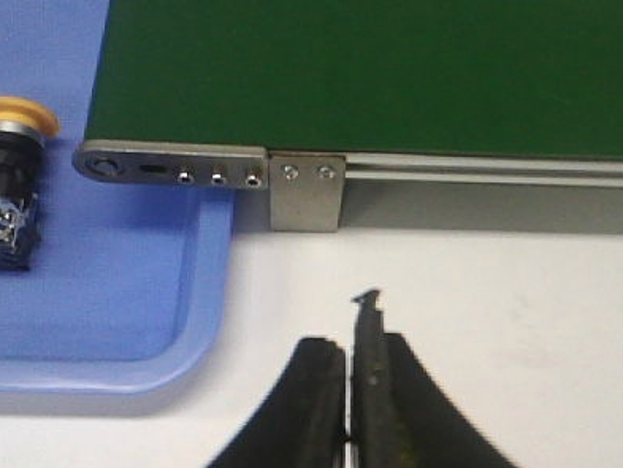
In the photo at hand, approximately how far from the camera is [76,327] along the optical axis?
36.0 cm

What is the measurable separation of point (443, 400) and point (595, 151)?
0.878 feet

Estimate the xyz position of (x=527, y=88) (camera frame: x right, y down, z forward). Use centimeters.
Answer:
(9.8, -6.6, 34.7)

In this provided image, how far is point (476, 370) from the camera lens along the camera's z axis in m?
0.357

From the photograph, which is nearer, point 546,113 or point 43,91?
point 546,113

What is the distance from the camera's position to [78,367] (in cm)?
32.0

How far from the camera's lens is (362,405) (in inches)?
3.84

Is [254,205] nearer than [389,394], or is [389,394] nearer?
[389,394]

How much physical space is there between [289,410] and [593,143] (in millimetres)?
277

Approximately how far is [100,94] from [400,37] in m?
0.137

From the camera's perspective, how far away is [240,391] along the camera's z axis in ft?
1.144

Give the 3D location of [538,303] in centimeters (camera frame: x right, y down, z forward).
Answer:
(10.9, 3.4, 37.2)

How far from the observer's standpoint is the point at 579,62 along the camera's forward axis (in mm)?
354

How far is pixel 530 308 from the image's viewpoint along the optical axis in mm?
371

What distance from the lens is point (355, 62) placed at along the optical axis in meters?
0.350

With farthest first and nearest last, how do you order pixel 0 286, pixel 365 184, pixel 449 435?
pixel 365 184, pixel 0 286, pixel 449 435

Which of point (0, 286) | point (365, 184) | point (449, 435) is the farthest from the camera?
point (365, 184)

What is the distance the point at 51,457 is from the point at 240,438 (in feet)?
0.898

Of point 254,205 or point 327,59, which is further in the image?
point 254,205

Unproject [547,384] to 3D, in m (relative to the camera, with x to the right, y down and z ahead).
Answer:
(0.108, 0.069, 0.354)

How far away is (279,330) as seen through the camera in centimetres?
36.2

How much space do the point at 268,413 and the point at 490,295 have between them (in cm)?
29.4

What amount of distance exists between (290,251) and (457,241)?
0.083 metres
